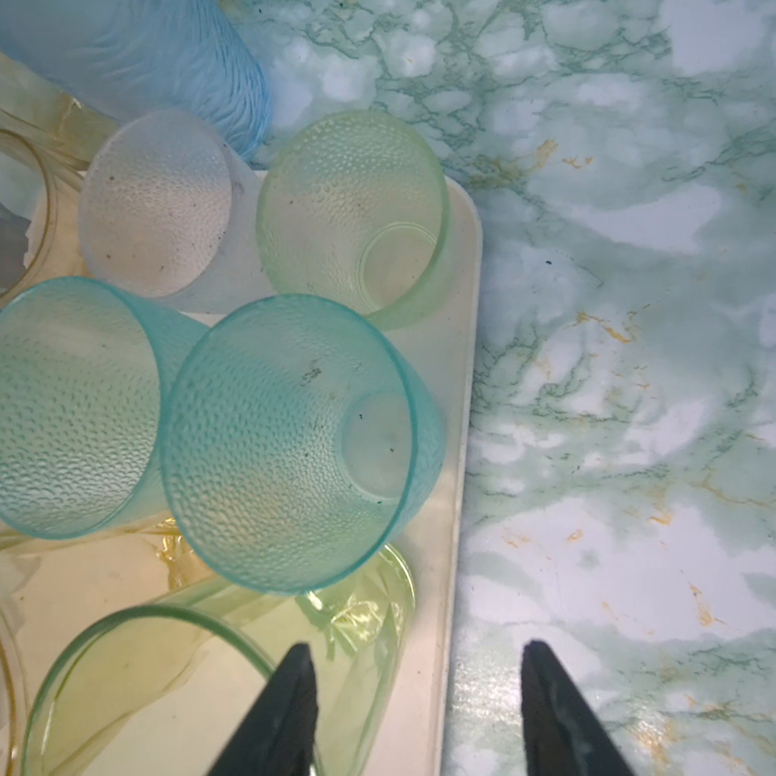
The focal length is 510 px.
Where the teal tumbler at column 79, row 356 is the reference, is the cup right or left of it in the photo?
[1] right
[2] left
1
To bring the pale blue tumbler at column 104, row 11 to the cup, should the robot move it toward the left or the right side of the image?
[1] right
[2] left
1
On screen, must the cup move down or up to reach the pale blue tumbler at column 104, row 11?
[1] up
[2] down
1
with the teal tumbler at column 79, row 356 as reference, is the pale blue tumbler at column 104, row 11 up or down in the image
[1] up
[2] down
1
